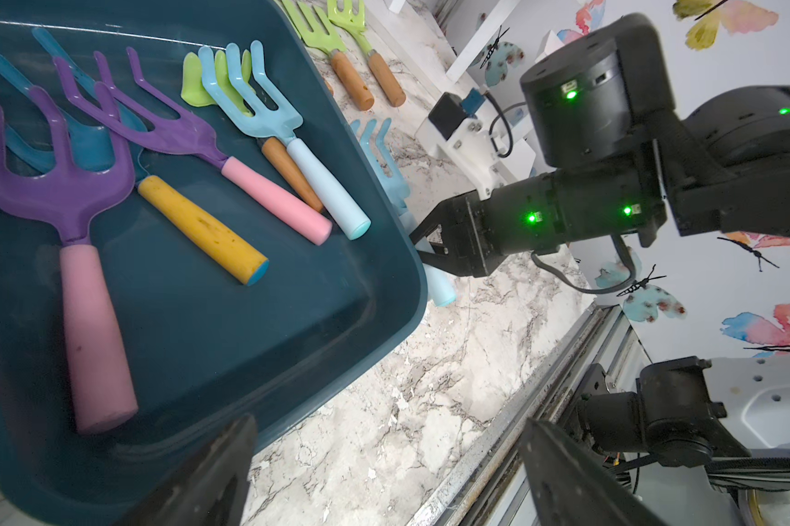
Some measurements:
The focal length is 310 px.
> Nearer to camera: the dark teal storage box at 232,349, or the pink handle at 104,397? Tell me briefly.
the pink handle
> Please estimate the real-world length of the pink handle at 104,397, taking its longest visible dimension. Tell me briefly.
About 10.4cm.
